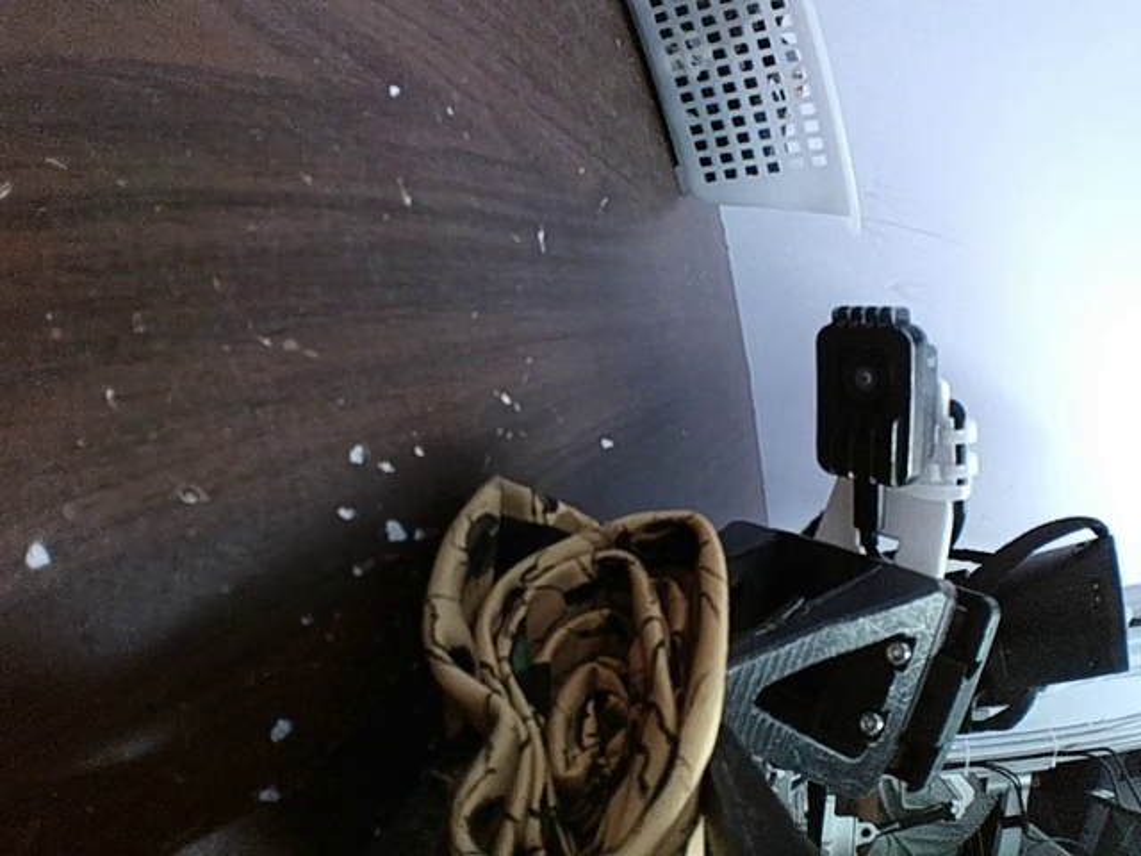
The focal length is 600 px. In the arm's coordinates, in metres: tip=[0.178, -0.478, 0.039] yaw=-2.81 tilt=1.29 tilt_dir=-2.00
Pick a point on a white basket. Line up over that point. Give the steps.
White basket: at (738, 66)
Going straight down, the gripper lands at: (447, 736)
Gap right in the picture: about 0.121 m
Gap up in the picture: about 0.317 m
Picture right, in the arm's axes = (cos(yaw), sin(yaw)) = (cos(-2.81), sin(-2.81)) = (-0.946, -0.326)
Picture up, in the arm's axes = (-sin(yaw), cos(yaw)) = (0.326, -0.946)
Move = gap right * picture right + gap up * picture up = 0.121 * (-0.946, -0.326) + 0.317 * (0.326, -0.946) = (-0.011, -0.339) m
Target = tip + move = (0.178, -0.478) + (-0.011, -0.339) = (0.167, -0.817) m
Distance to move = sqrt((-0.011)^2 + (-0.339)^2) = 0.339 m
Already lined up (within 0.02 m)? 0.339 >= 0.02, so no
